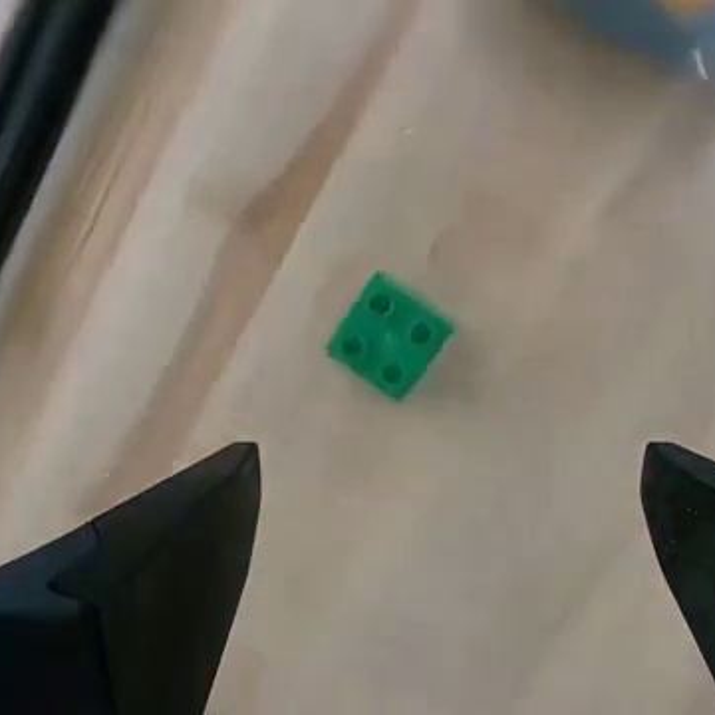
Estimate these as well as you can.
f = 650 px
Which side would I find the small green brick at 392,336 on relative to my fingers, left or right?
left
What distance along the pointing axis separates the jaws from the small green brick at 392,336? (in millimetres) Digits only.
105
